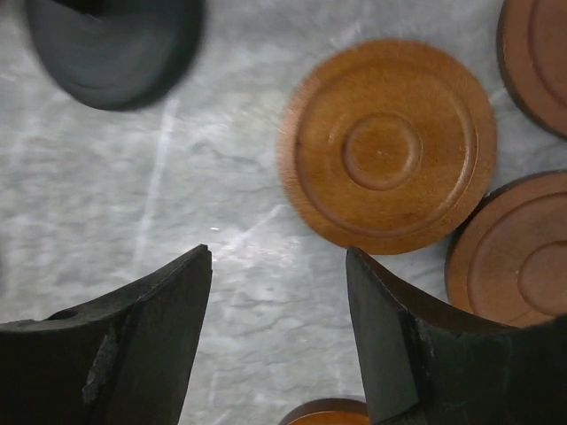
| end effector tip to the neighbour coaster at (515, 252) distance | 4.8 in. |
